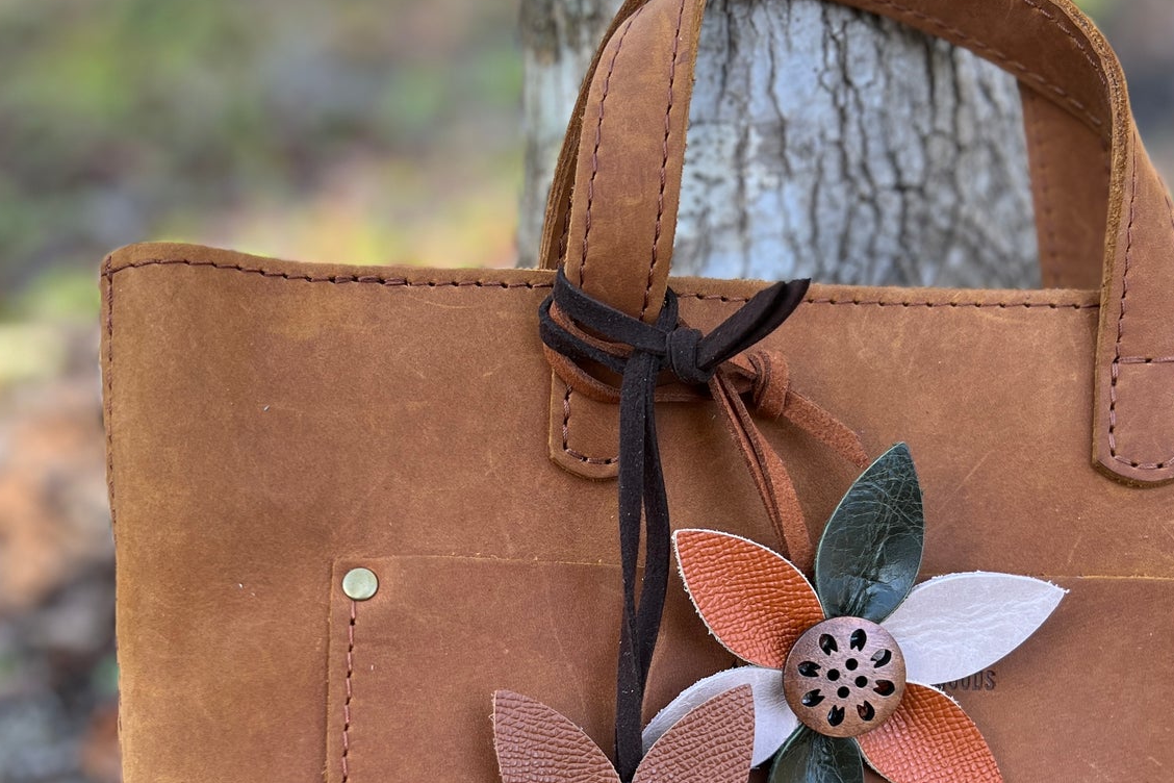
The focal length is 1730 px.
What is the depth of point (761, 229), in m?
0.514
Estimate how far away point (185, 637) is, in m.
0.374
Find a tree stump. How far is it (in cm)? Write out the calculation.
Position in the image: (802, 136)
Endpoints: (522, 33), (1032, 218)
Apparent size = sqrt((1032 - 522)^2 + (218 - 33)^2) = 543 px
True size ≈ 16.1 cm
Distance = focal length * true size / apparent size = 1730 * 16.1 / 543 = 51.3 cm
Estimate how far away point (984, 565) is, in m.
0.388
